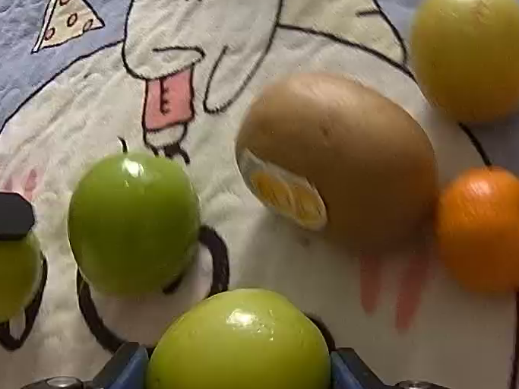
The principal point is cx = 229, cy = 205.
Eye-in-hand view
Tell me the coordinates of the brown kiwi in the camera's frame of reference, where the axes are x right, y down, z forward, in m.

(0.030, -0.018, 0.158)

